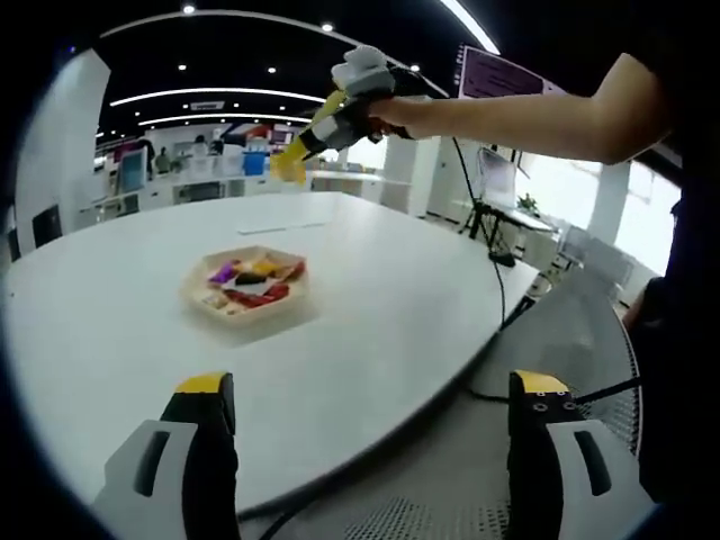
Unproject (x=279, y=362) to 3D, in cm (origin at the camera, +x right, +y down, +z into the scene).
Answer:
(-9.7, 9.7, 23.1)

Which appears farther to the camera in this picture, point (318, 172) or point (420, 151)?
point (420, 151)

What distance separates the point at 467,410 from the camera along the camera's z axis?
21.6 centimetres

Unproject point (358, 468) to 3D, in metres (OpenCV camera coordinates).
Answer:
(-0.009, 0.165, 0.150)

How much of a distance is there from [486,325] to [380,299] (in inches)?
7.09

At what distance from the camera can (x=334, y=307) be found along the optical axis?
341mm

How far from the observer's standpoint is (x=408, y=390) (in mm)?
223

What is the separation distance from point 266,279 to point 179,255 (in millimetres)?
277

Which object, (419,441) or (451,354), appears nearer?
(419,441)

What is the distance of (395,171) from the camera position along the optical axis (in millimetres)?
4155

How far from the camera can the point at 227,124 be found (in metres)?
4.346

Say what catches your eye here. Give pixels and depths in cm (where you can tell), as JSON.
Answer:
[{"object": "black cable", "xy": [496, 264]}, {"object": "shallow tan tray", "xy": [198, 302], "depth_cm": 25.6}]

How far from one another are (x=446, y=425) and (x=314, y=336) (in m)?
0.184

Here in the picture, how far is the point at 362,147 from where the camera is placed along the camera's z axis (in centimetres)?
458.7

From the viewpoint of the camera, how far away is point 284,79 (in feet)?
10.943

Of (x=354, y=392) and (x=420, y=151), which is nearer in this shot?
(x=354, y=392)

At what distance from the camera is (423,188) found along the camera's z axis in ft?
13.889

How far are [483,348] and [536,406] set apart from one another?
0.258m
